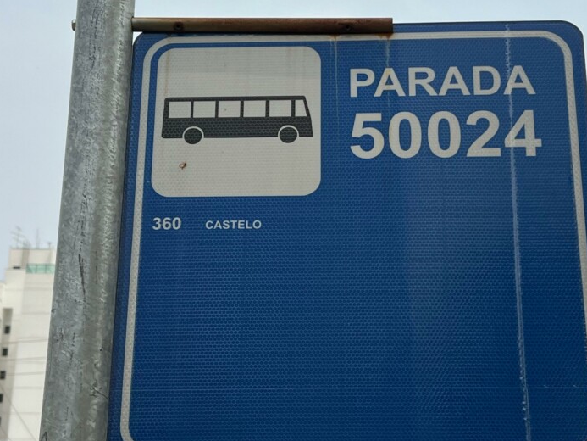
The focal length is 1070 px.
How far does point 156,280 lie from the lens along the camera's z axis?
250 centimetres

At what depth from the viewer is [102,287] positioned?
2326mm

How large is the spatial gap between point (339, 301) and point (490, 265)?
36 centimetres

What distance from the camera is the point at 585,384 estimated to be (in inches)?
93.8

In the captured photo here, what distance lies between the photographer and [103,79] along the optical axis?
2.52 meters

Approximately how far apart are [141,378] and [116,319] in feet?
0.48

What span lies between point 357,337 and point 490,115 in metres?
0.65

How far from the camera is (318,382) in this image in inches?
95.2

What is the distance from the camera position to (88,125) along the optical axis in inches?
96.9

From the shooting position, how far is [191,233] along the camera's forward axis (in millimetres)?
2571

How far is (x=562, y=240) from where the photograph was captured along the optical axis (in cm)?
251

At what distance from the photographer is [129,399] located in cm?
239

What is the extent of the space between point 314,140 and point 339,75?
0.61ft

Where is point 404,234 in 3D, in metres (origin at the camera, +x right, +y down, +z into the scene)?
(0.27, 0.03, 2.55)

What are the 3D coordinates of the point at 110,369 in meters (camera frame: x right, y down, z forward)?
(-0.40, 0.32, 2.33)

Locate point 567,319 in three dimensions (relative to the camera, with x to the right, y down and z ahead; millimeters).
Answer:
(629, 227, 2437)

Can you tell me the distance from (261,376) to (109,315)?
14.6 inches

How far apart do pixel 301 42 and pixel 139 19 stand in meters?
0.42
